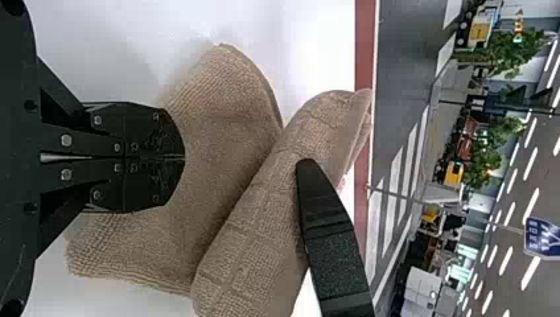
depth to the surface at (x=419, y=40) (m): 4.17
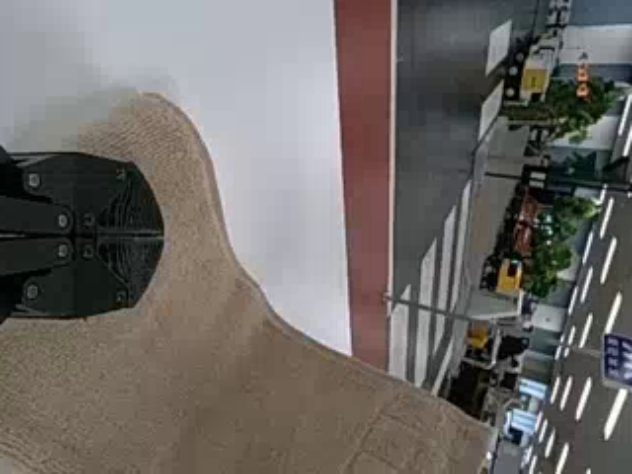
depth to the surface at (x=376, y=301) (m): 3.50
